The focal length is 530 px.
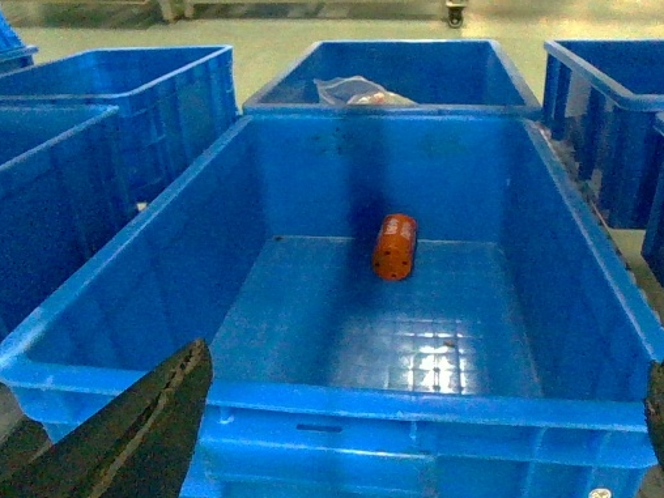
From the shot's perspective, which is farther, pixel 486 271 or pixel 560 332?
pixel 486 271

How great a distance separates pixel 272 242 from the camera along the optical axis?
2.203 ft

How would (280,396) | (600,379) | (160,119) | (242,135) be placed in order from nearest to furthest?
(280,396) < (600,379) < (242,135) < (160,119)

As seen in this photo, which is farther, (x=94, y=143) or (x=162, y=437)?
(x=94, y=143)

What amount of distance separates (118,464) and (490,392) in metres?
0.415

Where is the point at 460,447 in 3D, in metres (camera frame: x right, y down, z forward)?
(0.058, 0.089, 0.233)

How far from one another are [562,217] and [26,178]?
19.71 inches

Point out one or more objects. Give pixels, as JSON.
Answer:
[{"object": "crumpled clear bag", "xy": [358, 89]}]

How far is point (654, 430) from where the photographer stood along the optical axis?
92 millimetres

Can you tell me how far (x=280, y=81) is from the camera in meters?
0.755

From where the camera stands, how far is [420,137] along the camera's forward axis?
60.2cm

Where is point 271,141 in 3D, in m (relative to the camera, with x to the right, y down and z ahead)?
(-0.072, -0.128, 0.626)

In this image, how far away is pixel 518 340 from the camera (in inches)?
19.50

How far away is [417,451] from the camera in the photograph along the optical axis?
225 millimetres

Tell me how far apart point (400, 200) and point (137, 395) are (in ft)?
1.888

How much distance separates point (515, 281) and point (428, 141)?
7.40 inches

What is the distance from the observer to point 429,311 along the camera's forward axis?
1.784 feet

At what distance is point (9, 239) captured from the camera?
1.683ft
